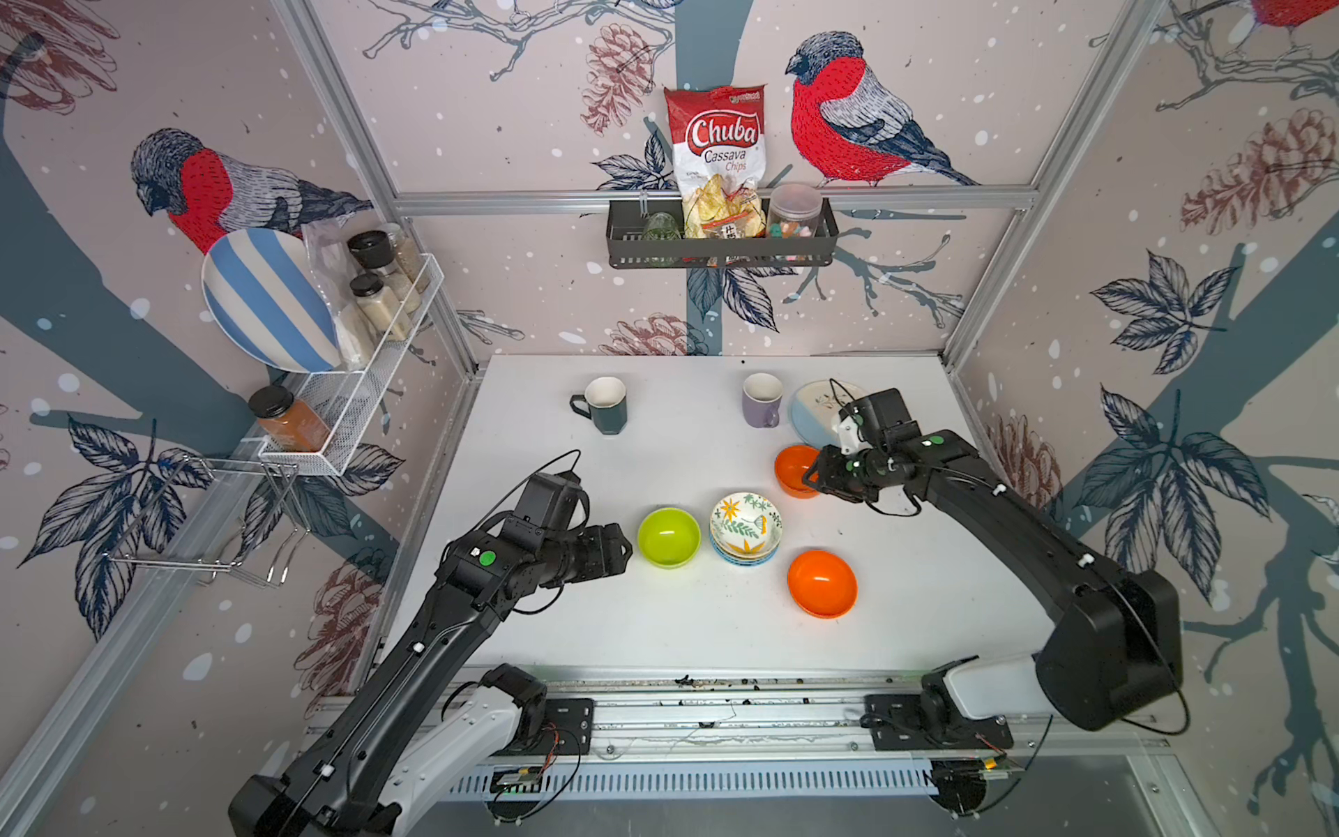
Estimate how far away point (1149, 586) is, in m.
0.427
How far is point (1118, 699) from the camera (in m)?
0.420
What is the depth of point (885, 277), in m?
1.147
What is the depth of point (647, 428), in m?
1.105
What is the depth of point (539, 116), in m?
0.865
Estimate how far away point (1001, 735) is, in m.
0.734
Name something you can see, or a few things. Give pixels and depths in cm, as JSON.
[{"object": "blue yellow patterned bowl", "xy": [740, 561], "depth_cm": 84.2}, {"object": "yellow flower patterned bowl", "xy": [744, 525], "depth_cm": 90.1}, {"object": "clear lidded jar", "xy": [793, 209], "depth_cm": 82.9}, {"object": "red cassava chips bag", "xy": [717, 131], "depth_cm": 80.2}, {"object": "large orange bowl", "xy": [822, 583], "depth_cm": 86.5}, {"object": "lavender mug", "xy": [762, 391], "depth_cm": 110.7}]
